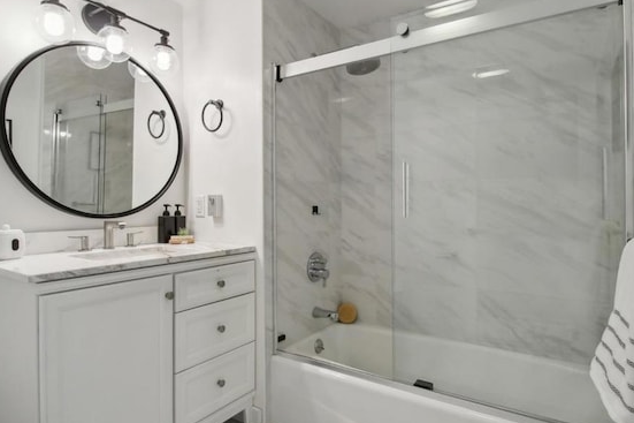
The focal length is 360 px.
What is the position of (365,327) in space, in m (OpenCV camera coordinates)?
(0.32, 0.76, 2.31)

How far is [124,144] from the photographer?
2.00 meters

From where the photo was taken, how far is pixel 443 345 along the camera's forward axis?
1.99 m

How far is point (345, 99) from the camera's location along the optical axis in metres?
2.40

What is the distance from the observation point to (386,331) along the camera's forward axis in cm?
224

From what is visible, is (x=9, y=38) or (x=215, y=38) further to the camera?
(x=215, y=38)

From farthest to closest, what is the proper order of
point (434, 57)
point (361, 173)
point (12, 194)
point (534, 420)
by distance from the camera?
point (361, 173) > point (434, 57) > point (12, 194) > point (534, 420)

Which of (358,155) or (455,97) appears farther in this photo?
(358,155)

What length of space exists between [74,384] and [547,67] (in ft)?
7.95

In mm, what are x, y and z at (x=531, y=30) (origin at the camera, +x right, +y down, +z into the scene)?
(1031, -869, 1698)

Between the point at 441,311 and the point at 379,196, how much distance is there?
2.66 ft

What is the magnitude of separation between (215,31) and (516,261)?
2133mm

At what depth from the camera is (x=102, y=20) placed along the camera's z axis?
6.20ft

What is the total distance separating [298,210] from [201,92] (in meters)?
0.93

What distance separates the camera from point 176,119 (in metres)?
2.21

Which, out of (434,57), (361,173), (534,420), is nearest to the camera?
(534,420)

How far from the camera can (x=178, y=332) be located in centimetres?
153

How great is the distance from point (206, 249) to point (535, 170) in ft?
5.62

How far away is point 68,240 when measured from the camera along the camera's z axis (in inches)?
68.3

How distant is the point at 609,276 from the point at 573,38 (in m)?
1.10

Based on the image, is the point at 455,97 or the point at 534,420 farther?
the point at 455,97

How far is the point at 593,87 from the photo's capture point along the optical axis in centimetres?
164

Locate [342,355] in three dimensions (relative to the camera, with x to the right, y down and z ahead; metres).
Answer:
(0.16, 0.91, 2.24)
